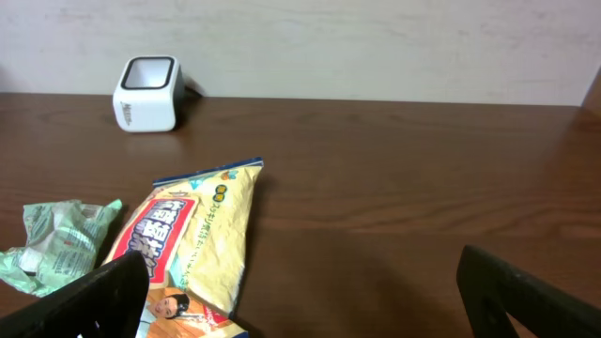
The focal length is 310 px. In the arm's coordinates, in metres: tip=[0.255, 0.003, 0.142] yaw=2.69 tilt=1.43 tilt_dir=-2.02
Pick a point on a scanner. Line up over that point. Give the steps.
Scanner: at (146, 94)
Spot straight below the gripper: below the image
Offset right in the image ≈ -0.221 m
Offset up in the image ≈ 0.363 m
Image right, in the arm's axes = (cos(yaw), sin(yaw)) = (cos(2.69), sin(2.69)) = (-0.900, 0.436)
Image up, in the arm's axes = (-sin(yaw), cos(yaw)) = (-0.436, -0.900)
Move = offset right · image right + offset up · image up = -0.221 · (-0.900, 0.436) + 0.363 · (-0.436, -0.900) = (0.041, -0.423) m
New position = tip + move = (0.255, 0.003) + (0.041, -0.423) = (0.296, -0.420) m
Length of the move = √(0.041² + (-0.423)²) = 0.425 m
Lined up before moving (within 0.02 m)? 0.425 ≥ 0.02, so no
